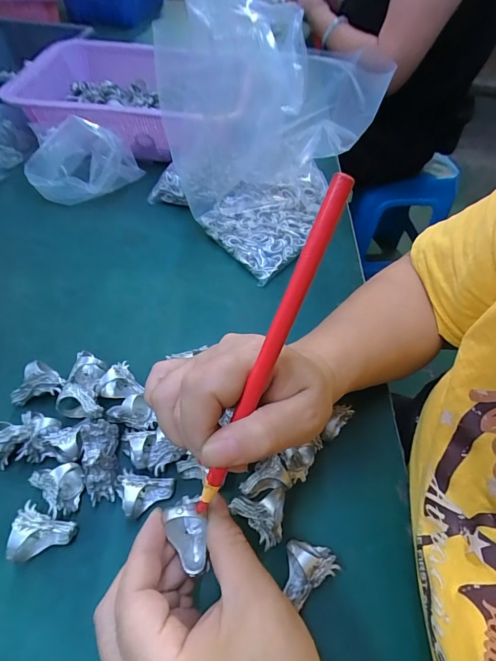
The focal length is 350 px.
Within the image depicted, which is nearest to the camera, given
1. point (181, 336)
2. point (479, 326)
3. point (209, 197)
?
point (479, 326)

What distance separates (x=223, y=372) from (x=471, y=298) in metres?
0.192

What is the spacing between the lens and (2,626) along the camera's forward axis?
212 mm

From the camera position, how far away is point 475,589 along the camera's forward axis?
16.8 centimetres

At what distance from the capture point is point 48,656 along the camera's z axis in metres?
0.204

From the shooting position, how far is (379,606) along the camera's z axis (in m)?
0.223

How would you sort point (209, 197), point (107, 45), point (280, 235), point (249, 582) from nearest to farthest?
1. point (249, 582)
2. point (280, 235)
3. point (209, 197)
4. point (107, 45)

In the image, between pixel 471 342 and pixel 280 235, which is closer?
pixel 471 342

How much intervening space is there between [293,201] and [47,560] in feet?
1.319

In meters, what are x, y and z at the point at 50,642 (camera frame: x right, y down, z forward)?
(-0.114, 0.182, 0.207)

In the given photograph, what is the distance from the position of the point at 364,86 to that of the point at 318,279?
180 millimetres

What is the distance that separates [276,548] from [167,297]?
10.09 inches

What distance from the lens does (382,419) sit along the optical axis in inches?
11.56

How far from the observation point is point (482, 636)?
0.153m

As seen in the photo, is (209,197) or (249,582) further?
(209,197)

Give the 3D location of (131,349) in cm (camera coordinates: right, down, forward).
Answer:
(-10.9, 1.8, 33.8)

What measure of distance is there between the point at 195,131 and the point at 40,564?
444mm

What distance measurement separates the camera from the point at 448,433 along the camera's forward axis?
0.212 metres

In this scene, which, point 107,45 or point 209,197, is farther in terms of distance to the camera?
point 107,45

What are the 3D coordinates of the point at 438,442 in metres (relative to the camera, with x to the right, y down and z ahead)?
(0.122, 0.071, 0.218)

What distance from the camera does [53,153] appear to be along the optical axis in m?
0.458

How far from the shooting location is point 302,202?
423 mm

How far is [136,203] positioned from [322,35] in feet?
1.663
